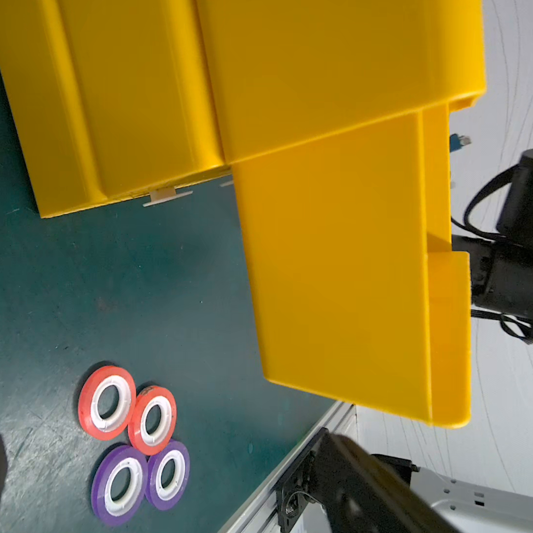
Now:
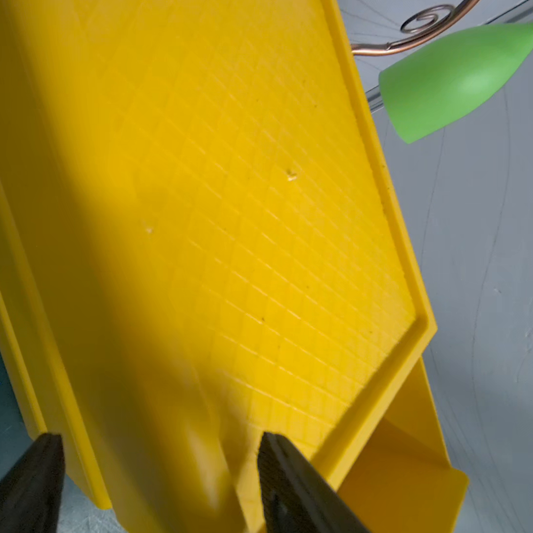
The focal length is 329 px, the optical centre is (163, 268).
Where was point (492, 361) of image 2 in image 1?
hidden
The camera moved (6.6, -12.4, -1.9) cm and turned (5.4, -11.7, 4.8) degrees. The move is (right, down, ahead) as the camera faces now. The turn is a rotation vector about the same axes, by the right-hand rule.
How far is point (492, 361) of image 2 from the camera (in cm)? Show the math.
In image 1: hidden, so can't triangulate
Depth ~ 56.2 cm
